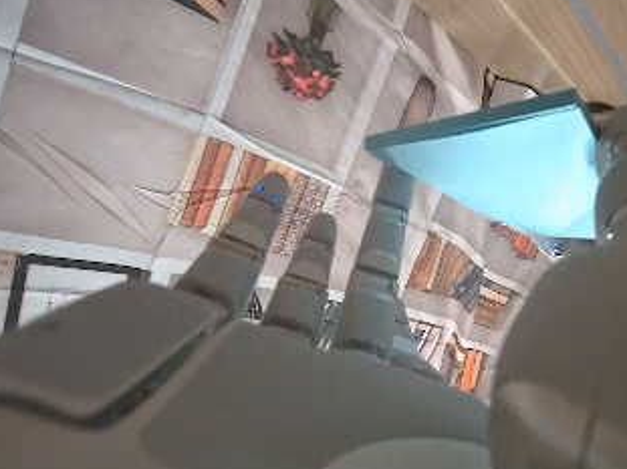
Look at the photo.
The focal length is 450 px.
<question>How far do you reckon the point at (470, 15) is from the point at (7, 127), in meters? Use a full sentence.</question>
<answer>The direct distance between the point at (470, 15) and the point at (7, 127) works out to 0.483 m.</answer>
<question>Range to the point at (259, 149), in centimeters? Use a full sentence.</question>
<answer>The point at (259, 149) has a depth from the camera of 56.8 cm.</answer>
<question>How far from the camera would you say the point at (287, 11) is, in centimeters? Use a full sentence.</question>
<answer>The point at (287, 11) appears at a camera distance of 52.4 cm.</answer>
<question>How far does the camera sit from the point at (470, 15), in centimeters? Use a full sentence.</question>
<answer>Looking through the camera, the point at (470, 15) is about 53.3 cm away.</answer>
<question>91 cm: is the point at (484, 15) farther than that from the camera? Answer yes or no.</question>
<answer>no</answer>
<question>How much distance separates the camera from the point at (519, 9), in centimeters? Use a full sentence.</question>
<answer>The camera sees the point at (519, 9) at a depth of 44.4 cm.</answer>
